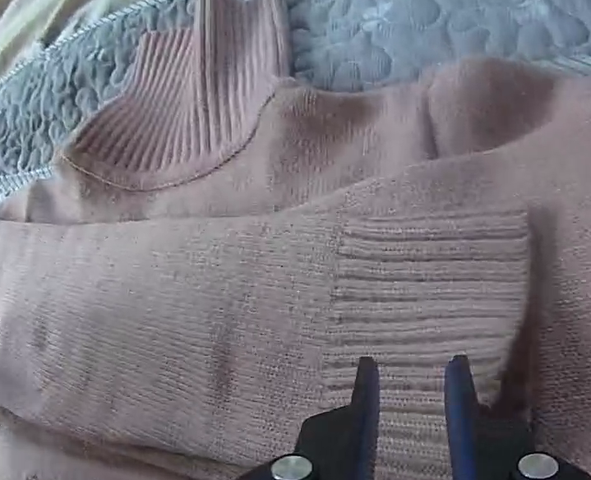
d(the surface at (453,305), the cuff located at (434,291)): 9 mm.
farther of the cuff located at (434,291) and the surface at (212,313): The surface at (212,313).
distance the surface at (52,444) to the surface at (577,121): 301 mm.
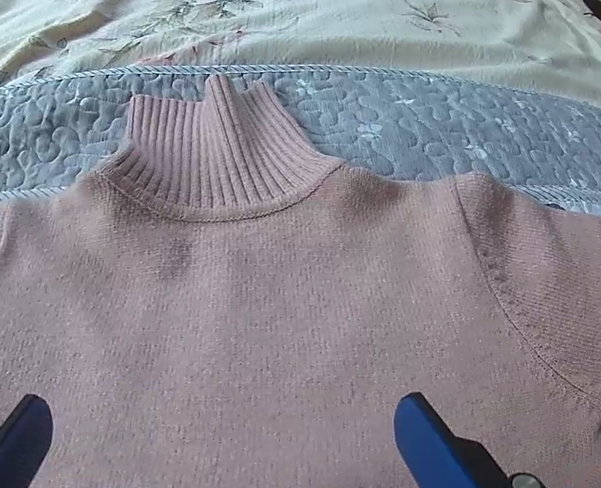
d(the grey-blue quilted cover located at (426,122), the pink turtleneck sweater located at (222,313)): 244 mm.
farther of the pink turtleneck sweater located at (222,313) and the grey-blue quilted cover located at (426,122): The grey-blue quilted cover.
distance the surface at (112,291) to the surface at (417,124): 277 mm.
